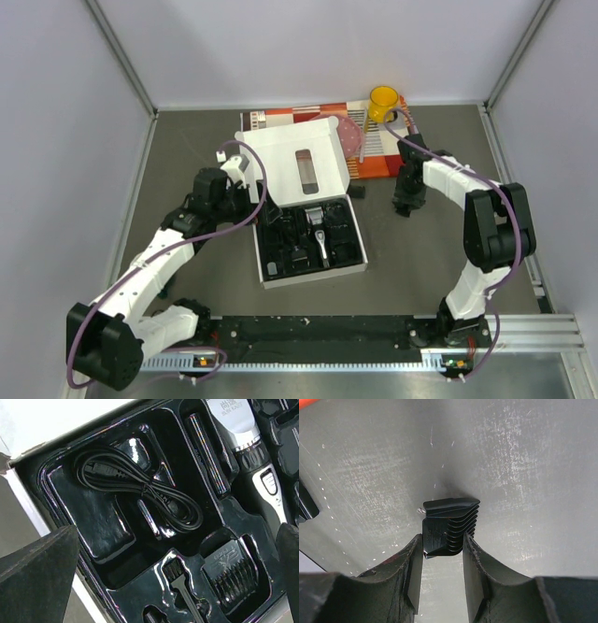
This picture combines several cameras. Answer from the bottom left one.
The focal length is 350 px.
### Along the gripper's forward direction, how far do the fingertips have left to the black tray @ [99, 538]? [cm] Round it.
6 cm from the fingertips.

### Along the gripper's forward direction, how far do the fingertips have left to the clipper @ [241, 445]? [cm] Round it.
12 cm from the fingertips.

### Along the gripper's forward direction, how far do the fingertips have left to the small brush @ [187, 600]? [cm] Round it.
2 cm from the fingertips.

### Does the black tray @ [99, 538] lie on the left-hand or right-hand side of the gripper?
Left, as far as I can tell.

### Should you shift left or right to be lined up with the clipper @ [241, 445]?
The clipper @ [241, 445]? right.

